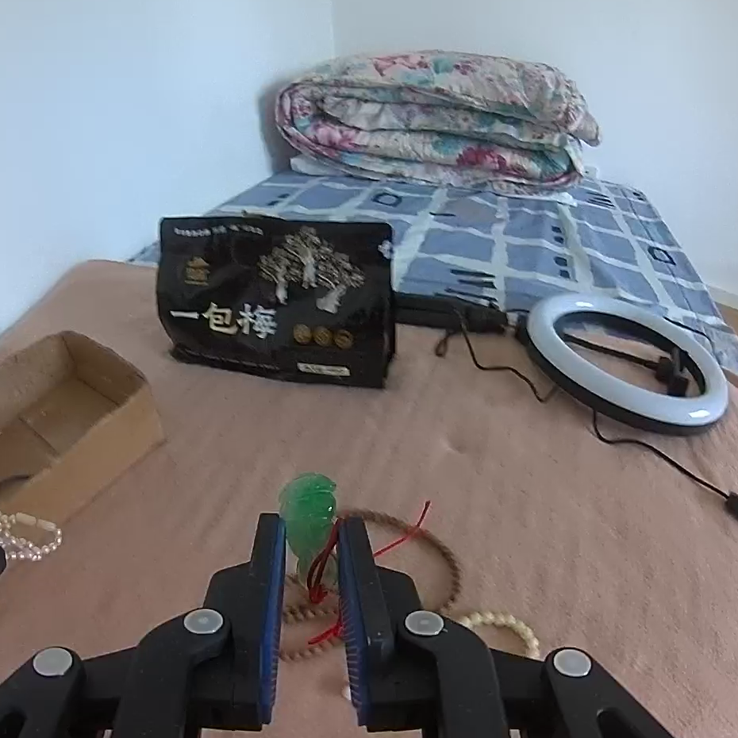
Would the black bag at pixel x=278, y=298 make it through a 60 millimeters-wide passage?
no

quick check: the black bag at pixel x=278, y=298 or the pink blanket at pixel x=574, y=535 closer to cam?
The closer one is the pink blanket.

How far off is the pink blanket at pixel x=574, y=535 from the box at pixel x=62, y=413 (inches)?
Close to 18.4 inches.

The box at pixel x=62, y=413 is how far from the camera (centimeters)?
Looks like 44.5 centimeters.

